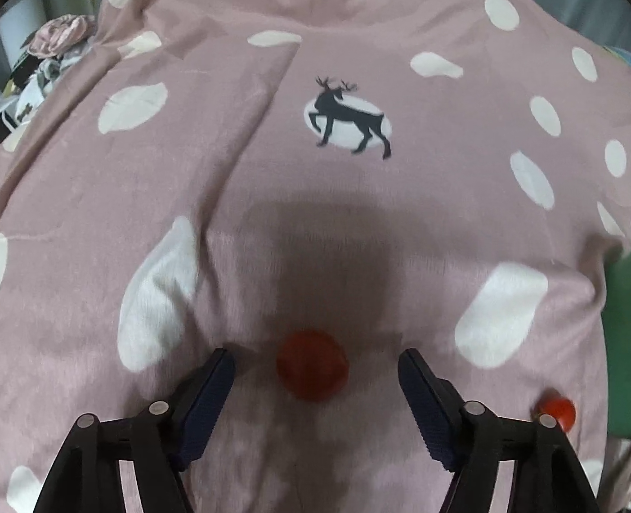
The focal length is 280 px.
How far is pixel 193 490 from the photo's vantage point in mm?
78

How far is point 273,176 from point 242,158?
0.073 ft

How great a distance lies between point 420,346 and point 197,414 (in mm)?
109

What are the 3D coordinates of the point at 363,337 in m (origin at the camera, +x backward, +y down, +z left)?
(-0.124, 0.037, -0.022)

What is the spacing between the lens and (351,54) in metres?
0.26

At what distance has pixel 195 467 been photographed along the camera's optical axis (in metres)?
0.08

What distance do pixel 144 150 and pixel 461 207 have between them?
0.23 m

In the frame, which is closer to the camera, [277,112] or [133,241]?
[133,241]

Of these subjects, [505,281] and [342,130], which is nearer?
[505,281]

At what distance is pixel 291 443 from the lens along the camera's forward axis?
0.10m

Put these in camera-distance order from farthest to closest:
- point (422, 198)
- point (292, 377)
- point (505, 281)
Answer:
point (422, 198), point (505, 281), point (292, 377)

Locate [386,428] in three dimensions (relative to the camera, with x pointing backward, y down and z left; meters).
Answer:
(-0.112, 0.082, -0.034)

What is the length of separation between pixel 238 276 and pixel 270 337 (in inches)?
1.16

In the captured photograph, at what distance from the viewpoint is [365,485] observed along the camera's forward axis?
0.10 m

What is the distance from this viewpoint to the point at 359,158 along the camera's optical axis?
6.89 inches

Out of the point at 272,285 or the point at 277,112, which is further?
the point at 277,112

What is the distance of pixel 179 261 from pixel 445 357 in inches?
5.39

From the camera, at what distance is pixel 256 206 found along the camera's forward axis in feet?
0.42

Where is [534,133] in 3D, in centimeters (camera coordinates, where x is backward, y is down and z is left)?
(-25.4, -16.9, -28.6)

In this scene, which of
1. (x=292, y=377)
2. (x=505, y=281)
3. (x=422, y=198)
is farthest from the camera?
(x=422, y=198)

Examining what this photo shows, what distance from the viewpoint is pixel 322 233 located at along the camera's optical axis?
0.385ft

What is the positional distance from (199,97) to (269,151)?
9.6 cm

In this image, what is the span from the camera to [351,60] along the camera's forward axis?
9.78 inches
